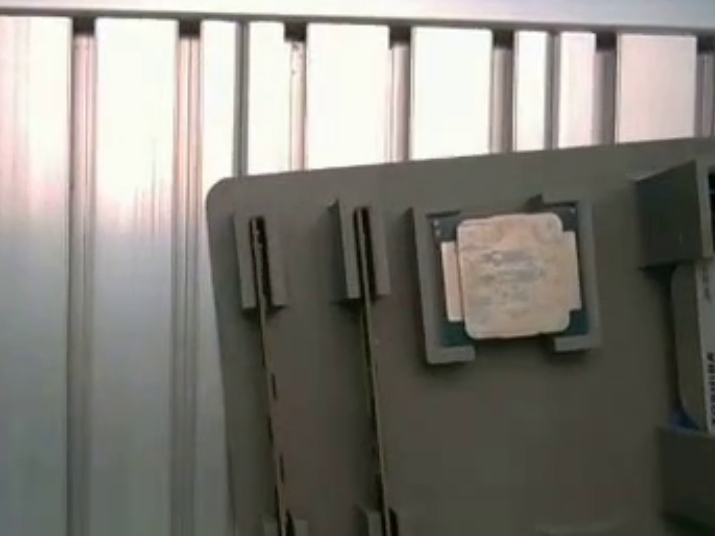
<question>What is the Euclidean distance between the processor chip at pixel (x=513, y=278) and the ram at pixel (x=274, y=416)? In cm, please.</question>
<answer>About 9.9 cm</answer>
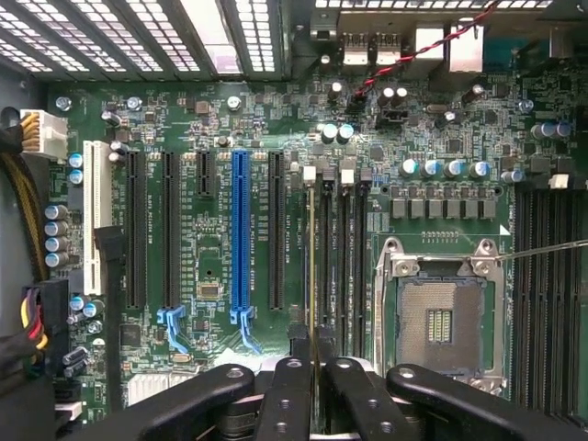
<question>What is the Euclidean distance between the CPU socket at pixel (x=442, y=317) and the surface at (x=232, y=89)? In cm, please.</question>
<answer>About 18.2 cm</answer>
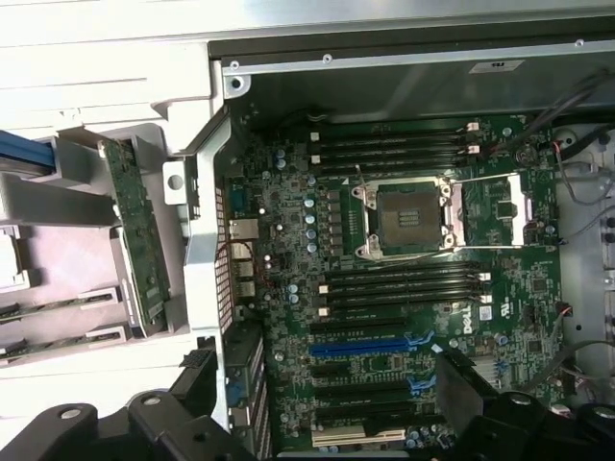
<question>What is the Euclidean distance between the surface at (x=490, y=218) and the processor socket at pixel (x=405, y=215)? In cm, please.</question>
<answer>About 8.3 cm</answer>
